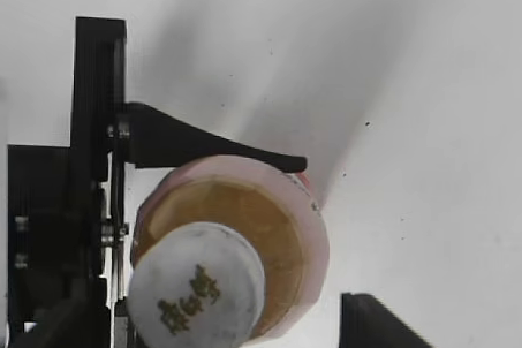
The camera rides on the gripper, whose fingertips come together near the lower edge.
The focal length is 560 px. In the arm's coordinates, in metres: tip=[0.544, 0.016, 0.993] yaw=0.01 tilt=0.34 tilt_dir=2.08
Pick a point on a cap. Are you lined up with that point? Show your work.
Cap: at (195, 293)
Spot straight below the gripper: (215, 338)
Error right in the image ≈ -0.001 m
Error up in the image ≈ 0.015 m
Image right, in the arm's axes = (cos(yaw), sin(yaw)) = (cos(0.01), sin(0.01)) = (1.000, 0.010)
Image up, in the arm's axes = (-sin(yaw), cos(yaw)) = (-0.010, 1.000)
Move = error right · image right + error up · image up = -0.001 · (1.000, 0.010) + 0.015 · (-0.010, 1.000) = (-0.001, 0.015) m
Target = tip + move = (0.544, 0.016) + (-0.001, 0.015) = (0.543, 0.031) m
Length of the move = √((-0.001)² + 0.015²) = 0.015 m
Lined up (within 0.02 m)? 0.015 < 0.02, so yes
